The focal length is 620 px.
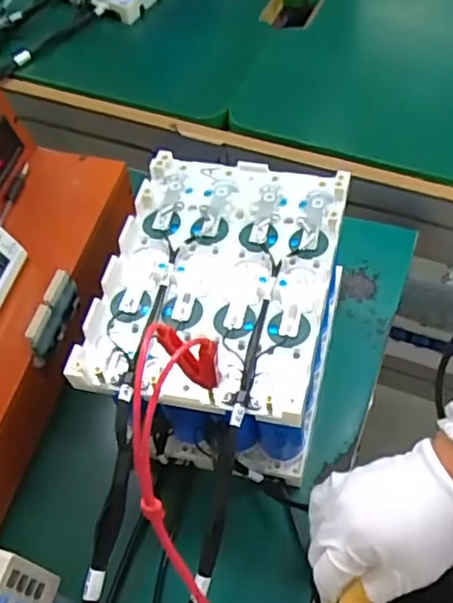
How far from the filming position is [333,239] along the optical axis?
507mm

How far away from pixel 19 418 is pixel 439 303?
0.791 metres

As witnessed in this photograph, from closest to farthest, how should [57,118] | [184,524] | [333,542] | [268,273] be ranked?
[333,542]
[268,273]
[184,524]
[57,118]

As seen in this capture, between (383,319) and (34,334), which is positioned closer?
(34,334)

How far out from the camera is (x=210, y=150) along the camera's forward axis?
776 mm

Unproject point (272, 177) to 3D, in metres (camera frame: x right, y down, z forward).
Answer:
(0.042, -0.108, 0.560)

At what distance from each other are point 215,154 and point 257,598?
1.679ft

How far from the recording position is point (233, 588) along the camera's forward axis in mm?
495

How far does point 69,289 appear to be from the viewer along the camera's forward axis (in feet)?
1.946

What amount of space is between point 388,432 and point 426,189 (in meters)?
0.788

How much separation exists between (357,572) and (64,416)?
0.333 metres

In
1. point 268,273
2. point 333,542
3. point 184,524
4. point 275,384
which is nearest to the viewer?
point 333,542

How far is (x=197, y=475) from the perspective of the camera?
0.570 metres

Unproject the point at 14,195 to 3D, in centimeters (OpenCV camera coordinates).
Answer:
(-21.3, -10.5, 65.7)

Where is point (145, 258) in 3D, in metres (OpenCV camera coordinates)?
(-0.066, -0.034, 0.520)

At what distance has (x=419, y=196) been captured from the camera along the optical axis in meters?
0.703

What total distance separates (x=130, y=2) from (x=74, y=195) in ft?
1.238

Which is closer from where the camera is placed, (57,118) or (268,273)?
(268,273)

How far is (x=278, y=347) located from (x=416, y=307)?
0.676 metres

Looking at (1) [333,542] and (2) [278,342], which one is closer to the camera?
(1) [333,542]

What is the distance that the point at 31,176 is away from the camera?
0.664m

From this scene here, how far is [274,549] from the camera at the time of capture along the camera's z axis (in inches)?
20.27

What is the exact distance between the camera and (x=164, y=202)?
1.835 ft
